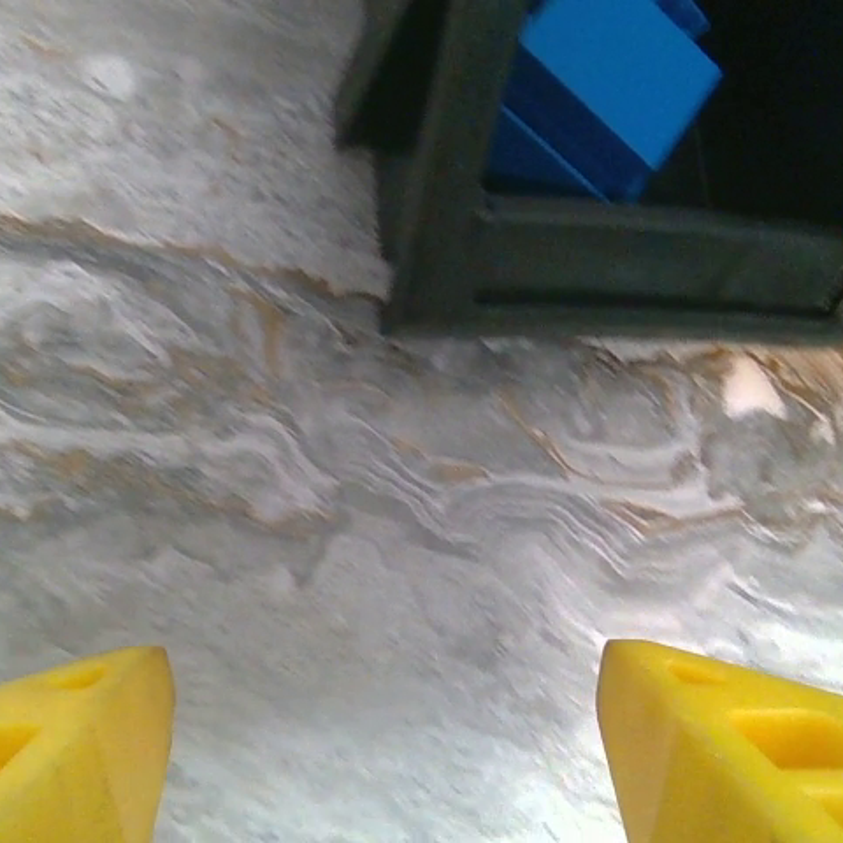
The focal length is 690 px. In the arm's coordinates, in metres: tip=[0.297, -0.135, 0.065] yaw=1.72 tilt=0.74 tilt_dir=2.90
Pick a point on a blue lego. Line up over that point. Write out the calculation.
Blue lego: pixel (612, 83)
Where the gripper would land: (300, 648)
Error right in the picture ≈ 0.052 m
Error up in the picture ≈ 0.112 m
Picture right, in the arm's axes = (cos(yaw), sin(yaw)) = (cos(1.72), sin(1.72)) = (-0.149, 0.989)
Picture up, in the arm's axes = (-sin(yaw), cos(yaw)) = (-0.989, -0.149)
Move = error right × picture right + error up × picture up = 0.052 × (-0.149, 0.989) + 0.112 × (-0.989, -0.149) = (-0.119, 0.035) m
Target = tip + move = (0.297, -0.135) + (-0.119, 0.035) = (0.178, -0.100) m
Length of the move = √((-0.119)² + 0.035²) = 0.124 m
Lined up before moving (within 0.02 m)? 0.124 ≥ 0.02, so no
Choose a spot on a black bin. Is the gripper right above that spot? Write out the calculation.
Black bin: pixel (778, 229)
Where the gripper would land: (300, 648)
Error right in the picture ≈ 0.087 m
Error up in the picture ≈ 0.084 m
Picture right, in the arm's axes = (cos(yaw), sin(yaw)) = (cos(1.72), sin(1.72)) = (-0.149, 0.989)
Picture up, in the arm's axes = (-sin(yaw), cos(yaw)) = (-0.989, -0.149)
Move = error right × picture right + error up × picture up = 0.087 × (-0.149, 0.989) + 0.084 × (-0.989, -0.149) = (-0.096, 0.074) m
Target = tip + move = (0.297, -0.135) + (-0.096, 0.074) = (0.201, -0.061) m
Length of the move = √((-0.096)² + 0.074²) = 0.121 m
Lined up (within 0.02 m)? 0.121 ≥ 0.02, so no
